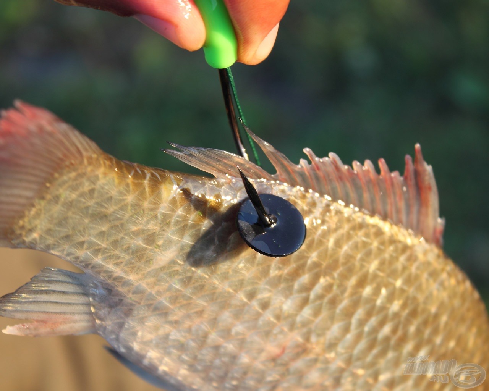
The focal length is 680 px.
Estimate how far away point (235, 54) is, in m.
0.173
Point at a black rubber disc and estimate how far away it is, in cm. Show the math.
Position in the image: (275, 233)
Opposite edges: (237, 214), (304, 239)
Span in the image = sqrt((304 - 237)**2 + (239 - 214)**2) = 72 px
Real span ~ 1.8 cm
Distance from the camera = focal length * real span / span in the image = 680 * 1.8 / 72 = 17.0 cm
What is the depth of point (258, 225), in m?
0.173
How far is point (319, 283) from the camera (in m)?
0.186
